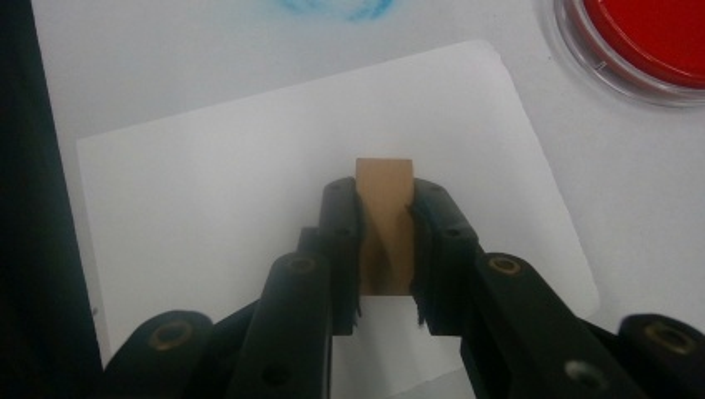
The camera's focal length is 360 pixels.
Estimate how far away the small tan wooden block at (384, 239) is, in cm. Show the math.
Physical span ≈ 3.5 cm
Opposite edges: (384, 158), (384, 295)
Span in pixels = 295 - 158 = 137 px
Distance = focal length * physical span / span in pixels = 360 * 3.5 / 137 = 9.2 cm
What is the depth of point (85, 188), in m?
0.113
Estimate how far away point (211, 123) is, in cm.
12.0
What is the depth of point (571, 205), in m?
0.122
